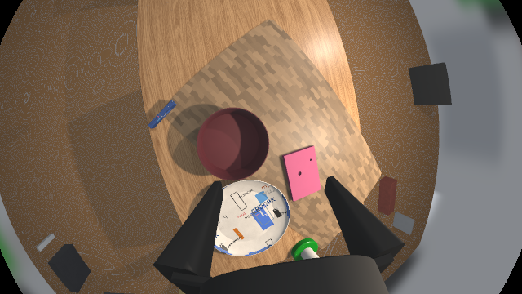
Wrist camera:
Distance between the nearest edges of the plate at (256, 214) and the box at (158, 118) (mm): 197
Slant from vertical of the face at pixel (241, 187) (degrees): 63
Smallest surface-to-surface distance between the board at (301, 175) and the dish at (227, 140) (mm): 61
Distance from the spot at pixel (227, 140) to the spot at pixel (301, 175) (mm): 205
